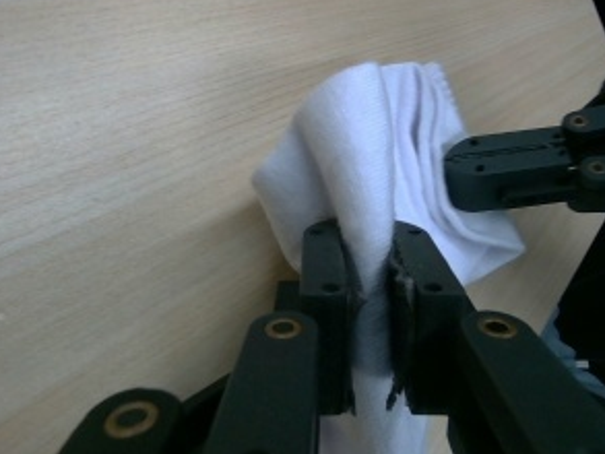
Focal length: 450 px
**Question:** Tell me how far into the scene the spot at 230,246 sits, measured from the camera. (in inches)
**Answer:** around 5.0 in

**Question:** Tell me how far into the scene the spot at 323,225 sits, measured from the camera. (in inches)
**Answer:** around 4.1 in

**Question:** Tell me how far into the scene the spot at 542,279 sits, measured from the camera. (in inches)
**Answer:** around 9.1 in

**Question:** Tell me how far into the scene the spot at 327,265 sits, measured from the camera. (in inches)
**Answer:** around 3.4 in

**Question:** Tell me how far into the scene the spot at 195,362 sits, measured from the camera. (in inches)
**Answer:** around 4.5 in

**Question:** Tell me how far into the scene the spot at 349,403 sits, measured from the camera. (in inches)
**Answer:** around 3.3 in

